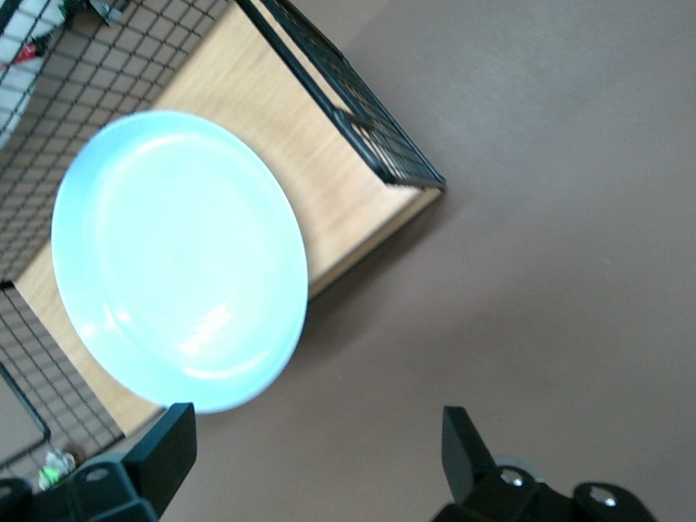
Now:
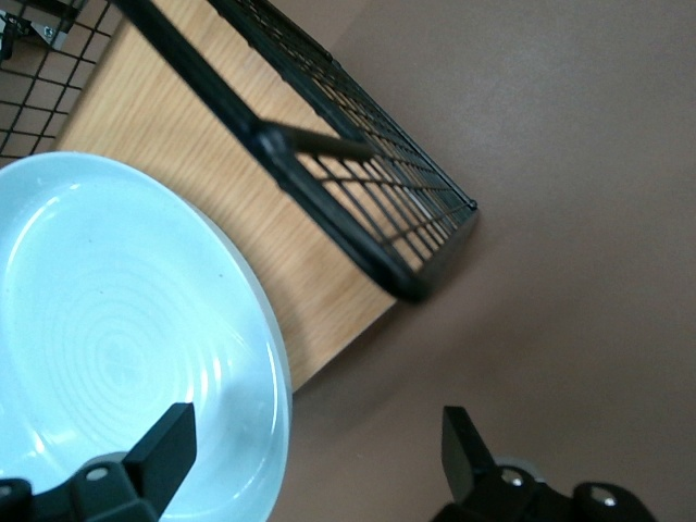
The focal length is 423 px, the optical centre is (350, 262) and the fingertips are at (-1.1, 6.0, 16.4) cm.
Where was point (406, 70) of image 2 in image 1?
[399, 72]
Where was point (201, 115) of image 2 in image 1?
[261, 95]
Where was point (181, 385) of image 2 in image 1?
[227, 277]
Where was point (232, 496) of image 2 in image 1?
[249, 363]
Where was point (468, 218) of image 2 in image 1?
[436, 188]
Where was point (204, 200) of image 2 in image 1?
[259, 152]
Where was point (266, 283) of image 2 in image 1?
[296, 209]
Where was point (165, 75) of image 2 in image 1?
[238, 66]
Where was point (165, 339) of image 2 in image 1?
[220, 244]
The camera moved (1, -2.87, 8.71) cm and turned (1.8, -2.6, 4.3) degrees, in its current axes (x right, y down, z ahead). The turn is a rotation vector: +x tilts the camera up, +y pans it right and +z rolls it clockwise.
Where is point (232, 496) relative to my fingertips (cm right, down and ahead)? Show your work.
Match in image 1: (249, 363)
Lens distortion: small
Without the rotation = (249, 363) rotated by (-1.8, 2.6, -4.3) degrees = (277, 383)
Parallax in y = 383 − 496 = -113 px
Pixels from centre = 383 − 262 = 121 px
Depth = (focal length × move down − pixels from centre × move ahead) ÷ parallax = (423 × (-2.87) − 121 × 8.71) ÷ (-113) = (-1214.01 − 1053.91) ÷ (-113) = -2267.92 ÷ (-113) = 20.1 cm
Right of the camera ≈ -5.7 cm
Down from the camera ≈ 11.3 cm
Offset = (right, down, depth) − fingertips = (-5.7, 11.3, 20.1) − (-1.1, 6.0, 16.4) = (-4.6, 5.3, 3.7) cm
Would the fingertips close on that exact spot? no
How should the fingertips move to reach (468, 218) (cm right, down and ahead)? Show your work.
Match in image 1: (436, 188)
Lens distortion: small
Without the rotation = (436, 188) rotated by (-1.8, 2.6, -4.3) degrees = (450, 194)
Parallax in y = 194 − 218 = -24 px
Pixels from centre = 194 − 262 = -68 px
Depth = (focal length × move down − pixels from centre × move ahead) ÷ parallax = (423 × (-2.87) − (-68) × 8.71) ÷ (-24) = (-1214.01 − (-592.28)) ÷ (-24) = -621.73 ÷ (-24) = 25.9 cm
Right of the camera = (x − centre x) × depth ÷ focal length = (468 − 350) × 25.9 ÷ 423 = 7.2 cm
Down from the camera = (y − centre y) × depth ÷ focal length = (218 − 262) × 25.9 ÷ 423 = -2.7 cm
Offset = (right, down, depth) − fingertips = (7.2, -2.7, 25.9) − (-1.1, 6.0, 16.4) = (8.3, -8.7, 9.5) cm
Would the fingertips close on that exact spot? no
